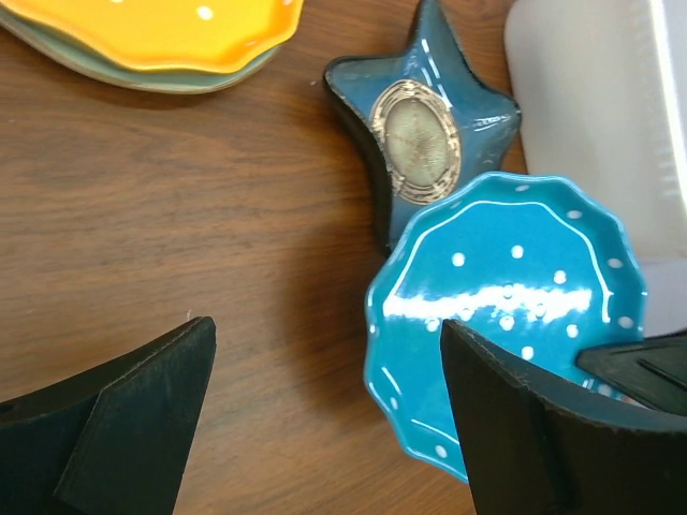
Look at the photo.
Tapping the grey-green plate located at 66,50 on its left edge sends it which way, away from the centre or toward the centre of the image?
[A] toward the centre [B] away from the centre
A
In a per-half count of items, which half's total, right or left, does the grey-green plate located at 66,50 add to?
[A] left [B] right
A
